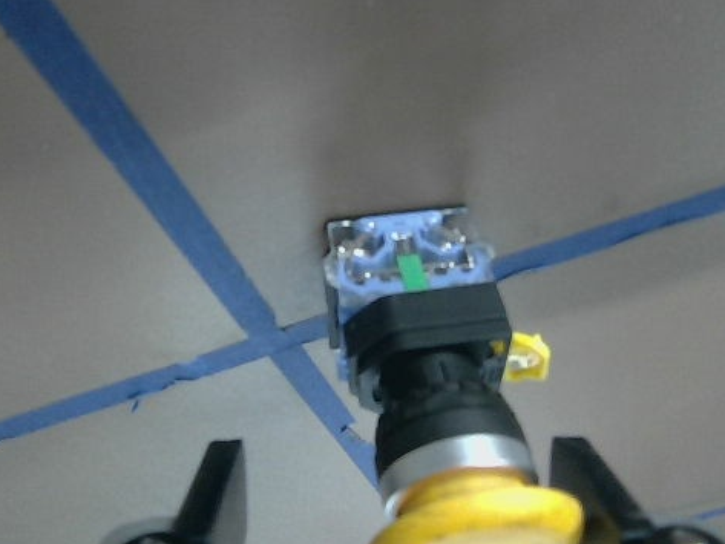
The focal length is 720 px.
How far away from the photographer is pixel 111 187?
14.4cm

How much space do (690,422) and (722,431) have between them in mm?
21

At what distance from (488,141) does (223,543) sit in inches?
3.70

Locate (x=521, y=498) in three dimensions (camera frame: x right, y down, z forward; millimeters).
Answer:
(25, 36, 113)

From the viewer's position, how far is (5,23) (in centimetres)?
11.6

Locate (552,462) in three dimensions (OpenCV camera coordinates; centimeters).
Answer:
(3.9, 3.9, 14.8)

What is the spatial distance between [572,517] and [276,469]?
14.7 cm

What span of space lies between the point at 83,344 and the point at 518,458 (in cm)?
11.4

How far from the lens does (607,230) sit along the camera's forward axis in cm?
17.8

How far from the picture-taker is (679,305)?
8.21 inches

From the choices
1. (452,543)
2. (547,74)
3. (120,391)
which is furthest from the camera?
(120,391)

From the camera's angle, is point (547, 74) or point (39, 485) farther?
point (39, 485)

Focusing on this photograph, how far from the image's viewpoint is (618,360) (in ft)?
0.746

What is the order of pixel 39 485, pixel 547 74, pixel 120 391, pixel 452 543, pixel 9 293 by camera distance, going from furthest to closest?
pixel 39 485 > pixel 120 391 > pixel 9 293 > pixel 547 74 > pixel 452 543

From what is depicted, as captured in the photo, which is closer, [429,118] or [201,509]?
[201,509]

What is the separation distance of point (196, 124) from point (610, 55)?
8.0 cm

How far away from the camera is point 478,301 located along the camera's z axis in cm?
14.3

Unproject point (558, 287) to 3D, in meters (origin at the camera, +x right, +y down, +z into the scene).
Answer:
(0.052, 0.004, 0.193)

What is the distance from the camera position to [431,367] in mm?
136

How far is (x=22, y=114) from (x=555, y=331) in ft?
0.492

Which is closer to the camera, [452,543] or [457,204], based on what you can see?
[452,543]

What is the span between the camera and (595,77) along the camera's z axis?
0.142 m

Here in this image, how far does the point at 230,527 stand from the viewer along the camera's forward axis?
0.130 metres
